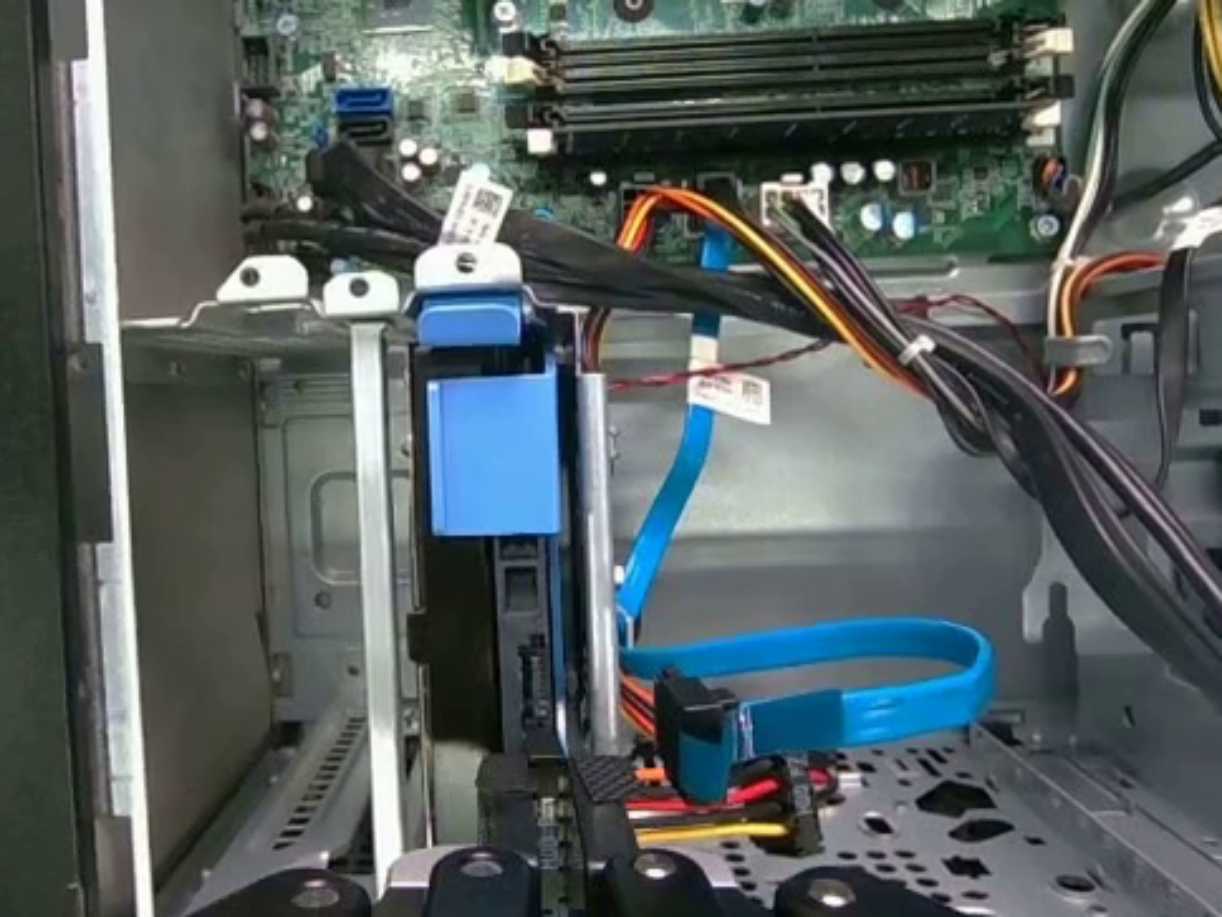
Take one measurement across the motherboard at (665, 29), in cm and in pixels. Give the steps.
Physical size ≈ 23.9 cm
Edges: (241, 29), (1059, 29)
Apparent size = 1059 - 241 = 818 px
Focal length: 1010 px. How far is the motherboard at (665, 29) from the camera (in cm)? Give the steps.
Distance from the camera = focal length × physical size / apparent size = 1010 × 23.9 / 818 = 29.5 cm
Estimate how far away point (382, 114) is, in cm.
30.2
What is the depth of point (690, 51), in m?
0.295
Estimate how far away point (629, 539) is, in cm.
32.4
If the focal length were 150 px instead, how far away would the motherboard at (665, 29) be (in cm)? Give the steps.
Distance from the camera = focal length × physical size / apparent size = 150 × 23.9 / 818 = 4.4 cm
